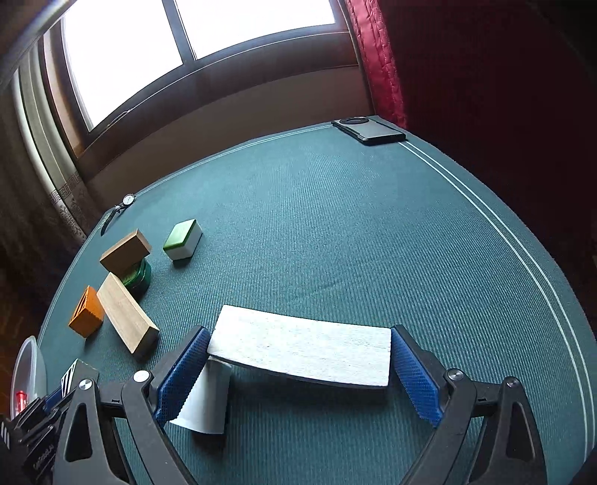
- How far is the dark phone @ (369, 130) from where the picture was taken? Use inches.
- approx. 12.8 inches
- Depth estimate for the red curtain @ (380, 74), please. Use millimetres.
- approx. 333 millimetres
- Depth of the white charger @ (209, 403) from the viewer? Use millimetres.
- approx. 96 millimetres
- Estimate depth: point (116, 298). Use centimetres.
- approx. 15.7 centimetres
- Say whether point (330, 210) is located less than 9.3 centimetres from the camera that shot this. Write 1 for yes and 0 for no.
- 0
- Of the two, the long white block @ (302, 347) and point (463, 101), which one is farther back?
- point (463, 101)
